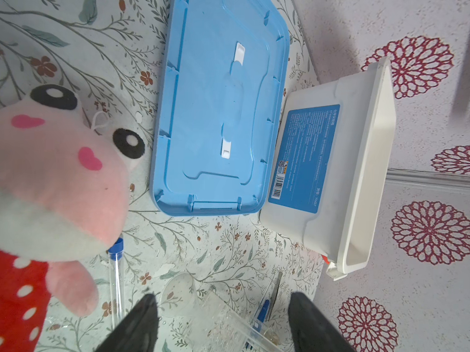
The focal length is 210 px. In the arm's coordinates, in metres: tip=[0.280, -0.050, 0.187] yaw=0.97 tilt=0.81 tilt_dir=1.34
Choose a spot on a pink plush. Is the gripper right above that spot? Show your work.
Pink plush: pixel (36, 192)
Spot straight below the gripper: (125, 229)
Gap right in the image ≈ -0.051 m
Gap up in the image ≈ 0.041 m
Image right, in the arm's axes = (cos(yaw), sin(yaw)) = (cos(0.97), sin(0.97)) = (0.565, 0.825)
Image up, in the arm's axes = (-sin(yaw), cos(yaw)) = (-0.825, 0.565)
Move = gap right × image right + gap up × image up = -0.051 × (0.565, 0.825) + 0.041 × (-0.825, 0.565) = (-0.063, -0.019) m
New position = tip + move = (0.280, -0.050) + (-0.063, -0.019) = (0.217, -0.069) m
Length of the move = √((-0.063)² + (-0.019)²) = 0.066 m
Lined up (within 0.02 m)? 0.066 ≥ 0.02, so no
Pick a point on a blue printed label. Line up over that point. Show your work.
Blue printed label: pixel (305, 151)
Spot straight below the gripper: (125, 229)
Gap right in the image ≈ 0.322 m
Gap up in the image ≈ 0.051 m
Image right, in the arm's axes = (cos(yaw), sin(yaw)) = (cos(0.97), sin(0.97)) = (0.565, 0.825)
Image up, in the arm's axes = (-sin(yaw), cos(yaw)) = (-0.825, 0.565)
Move = gap right × image right + gap up × image up = 0.322 × (0.565, 0.825) + 0.051 × (-0.825, 0.565) = (0.140, 0.294) m
New position = tip + move = (0.280, -0.050) + (0.140, 0.294) = (0.420, 0.244) m
Length of the move = √(0.140² + 0.294²) = 0.326 m
Lined up before moving (within 0.02 m)? 0.326 ≥ 0.02, so no
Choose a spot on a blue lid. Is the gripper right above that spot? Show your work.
Blue lid: pixel (228, 43)
Spot straight below the gripper: (125, 229)
Gap right in the image ≈ 0.185 m
Gap up in the image ≈ 0.199 m
Image right, in the arm's axes = (cos(yaw), sin(yaw)) = (cos(0.97), sin(0.97)) = (0.565, 0.825)
Image up, in the arm's axes = (-sin(yaw), cos(yaw)) = (-0.825, 0.565)
Move = gap right × image right + gap up × image up = 0.185 × (0.565, 0.825) + 0.199 × (-0.825, 0.565) = (-0.060, 0.265) m
New position = tip + move = (0.280, -0.050) + (-0.060, 0.265) = (0.220, 0.215) m
Length of the move = √((-0.060)² + 0.265²) = 0.272 m
Lined up (within 0.02 m)? 0.272 ≥ 0.02, so no
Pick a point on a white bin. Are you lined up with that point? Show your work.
White bin: pixel (336, 231)
Spot straight below the gripper: (125, 229)
Gap right in the image ≈ 0.272 m
Gap up in the image ≈ -0.059 m
Image right, in the arm's axes = (cos(yaw), sin(yaw)) = (cos(0.97), sin(0.97)) = (0.565, 0.825)
Image up, in the arm's axes = (-sin(yaw), cos(yaw)) = (-0.825, 0.565)
Move = gap right × image right + gap up × image up = 0.272 × (0.565, 0.825) + (-0.059) × (-0.825, 0.565) = (0.202, 0.191) m
New position = tip + move = (0.280, -0.050) + (0.202, 0.191) = (0.482, 0.141) m
Length of the move = √(0.202² + 0.191²) = 0.278 m
Lined up (within 0.02 m)? 0.278 ≥ 0.02, so no
